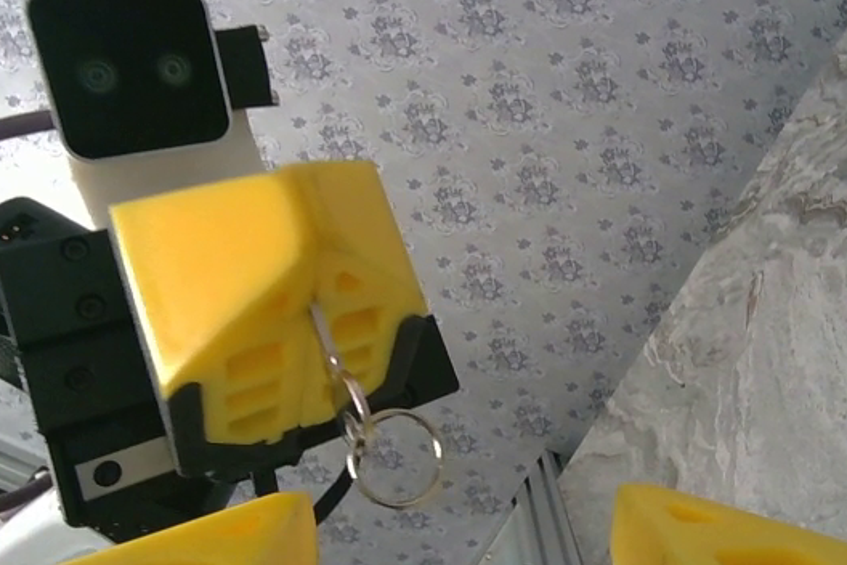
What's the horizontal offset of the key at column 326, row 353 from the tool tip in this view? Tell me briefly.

It's 2.5 cm left.

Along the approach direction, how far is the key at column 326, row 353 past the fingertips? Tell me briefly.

About 2.9 cm.

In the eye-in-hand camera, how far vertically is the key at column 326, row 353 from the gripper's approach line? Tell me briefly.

Estimate: 1.1 cm up.

